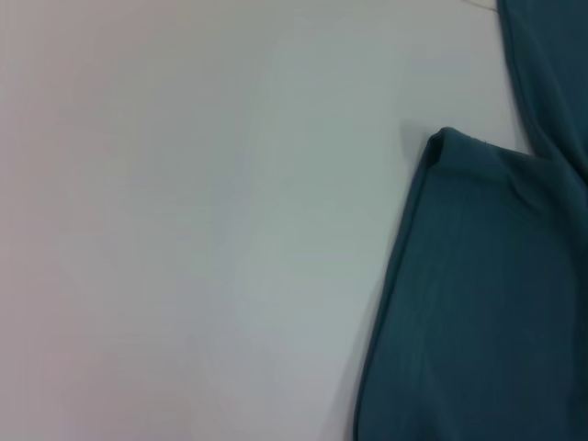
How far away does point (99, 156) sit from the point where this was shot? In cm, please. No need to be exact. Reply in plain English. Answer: The depth at point (99, 156) is 22 cm.
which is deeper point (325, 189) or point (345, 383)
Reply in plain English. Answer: Of point (325, 189) and point (345, 383), the more distant from the viewpoint is point (325, 189).
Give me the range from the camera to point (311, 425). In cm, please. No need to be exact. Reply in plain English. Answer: The distance between the camera and point (311, 425) comes out to 20 cm.
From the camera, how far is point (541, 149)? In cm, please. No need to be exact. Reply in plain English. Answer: The range from the camera to point (541, 149) is 28 cm.
